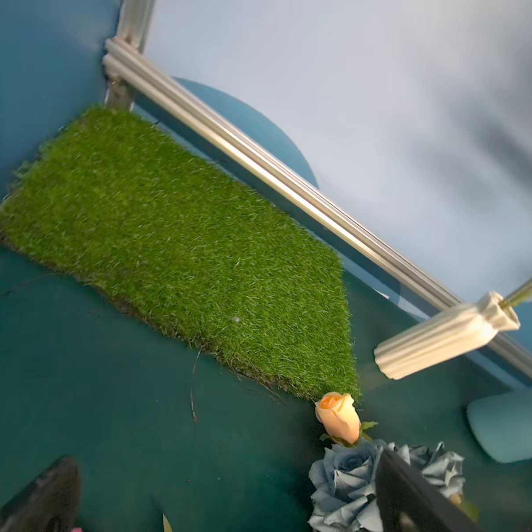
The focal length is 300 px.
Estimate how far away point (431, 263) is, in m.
0.56
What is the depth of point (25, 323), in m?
0.26
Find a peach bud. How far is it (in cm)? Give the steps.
Location: (339, 416)
Opposite edges: (322, 424), (357, 413)
Apparent span = √((357 − 322)² + (424 − 413)²) = 37 px
True span ≈ 4.0 cm
Distance from the camera = focal length × true span ÷ apparent span = 300 × 4.0 ÷ 37 = 32.4 cm
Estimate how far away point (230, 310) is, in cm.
36.3
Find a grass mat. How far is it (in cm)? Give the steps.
Location: (175, 248)
Opposite edges: (35, 159), (351, 337)
Apparent span = √((351 − 35)² + (337 − 159)²) = 363 px
True span ≈ 46.9 cm
Distance from the camera = focal length × true span ÷ apparent span = 300 × 46.9 ÷ 363 = 38.8 cm
